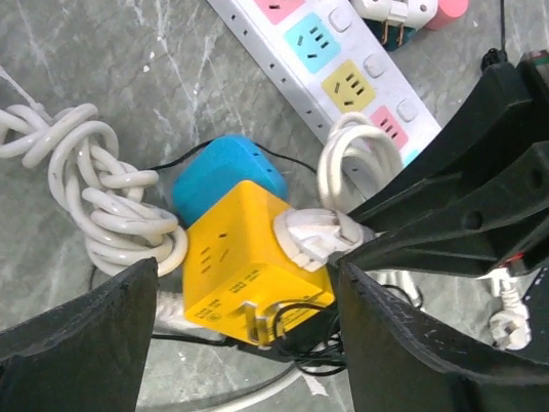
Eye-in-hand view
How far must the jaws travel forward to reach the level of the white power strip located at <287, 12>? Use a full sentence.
The forward distance from the fingertips along the gripper's axis to the white power strip located at <287, 12> is 22.2 centimeters.
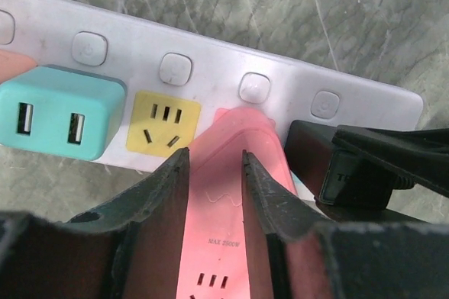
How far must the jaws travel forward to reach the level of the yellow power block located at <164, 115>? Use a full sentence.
The forward distance from the fingertips along the gripper's axis to the yellow power block located at <164, 115> is 2.8 centimeters.
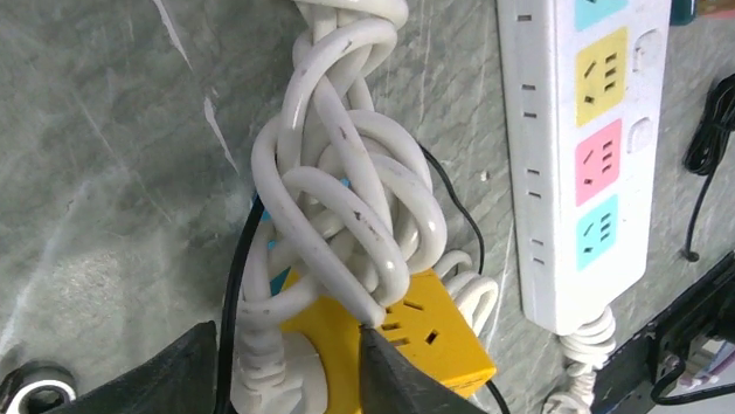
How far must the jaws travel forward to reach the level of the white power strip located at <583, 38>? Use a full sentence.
The forward distance from the fingertips along the gripper's axis to the white power strip located at <583, 38> is 12.8 centimeters.
